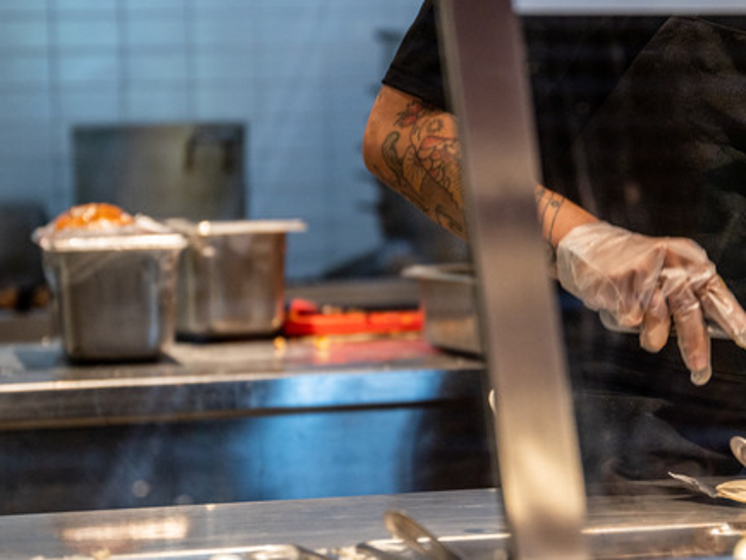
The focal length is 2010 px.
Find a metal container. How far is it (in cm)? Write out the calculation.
Position in the image: (114, 294)
Edge pixels: (57, 313), (176, 273)
Apparent size = sqrt((176 - 57)^2 + (313 - 273)^2) = 126 px
Physical size ≈ 15.3 cm
Depth = focal length * physical size / apparent size = 2010 * 15.3 / 126 = 244.1 cm
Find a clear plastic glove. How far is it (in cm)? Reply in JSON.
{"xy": [652, 289], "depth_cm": 139.1}
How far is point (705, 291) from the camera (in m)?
1.407
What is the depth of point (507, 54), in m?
1.137
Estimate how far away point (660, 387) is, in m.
1.480
